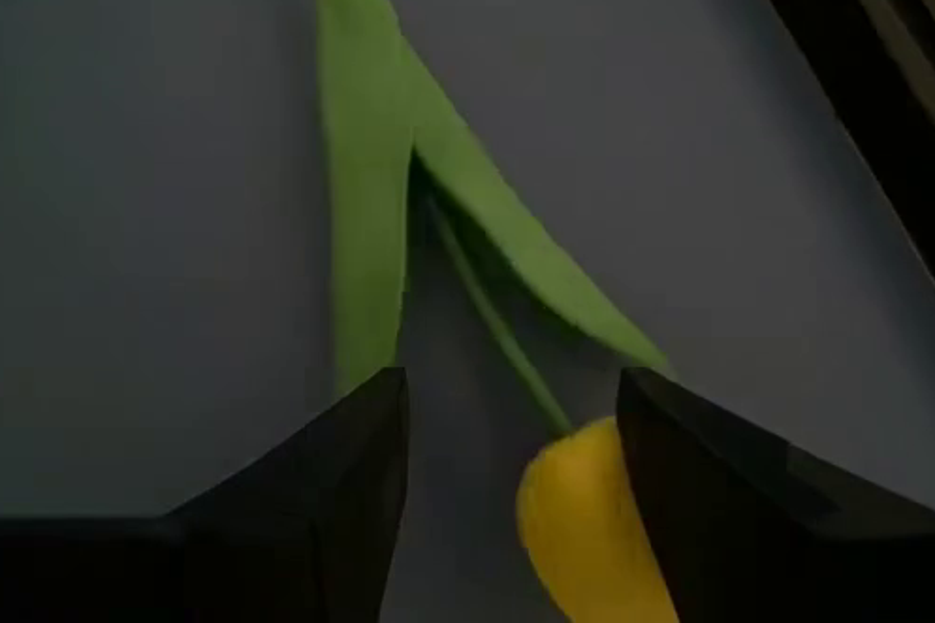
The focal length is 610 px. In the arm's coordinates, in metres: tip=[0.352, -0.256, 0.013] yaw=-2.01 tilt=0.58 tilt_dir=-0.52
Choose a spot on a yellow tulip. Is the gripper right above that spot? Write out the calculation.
Yellow tulip: pixel (584, 522)
Going straight down, the gripper lands at: (512, 393)
Offset right in the image ≈ 0.008 m
Offset up in the image ≈ -0.022 m
Image right, in the arm's axes = (cos(yaw), sin(yaw)) = (cos(-2.01), sin(-2.01)) = (-0.425, -0.905)
Image up, in the arm's axes = (-sin(yaw), cos(yaw)) = (0.905, -0.425)
Move = offset right × image right + offset up × image up = 0.008 × (-0.425, -0.905) + (-0.022) × (0.905, -0.425) = (-0.023, 0.002) m
Goal = tip + move = (0.352, -0.256) + (-0.023, 0.002) = (0.329, -0.254) m
Length of the move = √((-0.023)² + 0.002²) = 0.023 m
Lined up (within 0.02 m)? 0.023 ≥ 0.02, so no
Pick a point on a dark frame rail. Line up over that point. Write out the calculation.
Dark frame rail: pixel (907, 153)
Going straight down, the gripper lands at: (512, 393)
Offset right in the image ≈ 0.088 m
Offset up in the image ≈ 0.052 m
Image right, in the arm's axes = (cos(yaw), sin(yaw)) = (cos(-2.01), sin(-2.01)) = (-0.425, -0.905)
Image up, in the arm's axes = (-sin(yaw), cos(yaw)) = (0.905, -0.425)
Move = offset right × image right + offset up × image up = 0.088 × (-0.425, -0.905) + 0.052 × (0.905, -0.425) = (0.010, -0.102) m
Goal = tip + move = (0.352, -0.256) + (0.010, -0.102) = (0.362, -0.358) m
Length of the move = √(0.010² + (-0.102)²) = 0.102 m
Lined up before moving (within 0.02 m)? 0.102 ≥ 0.02, so no
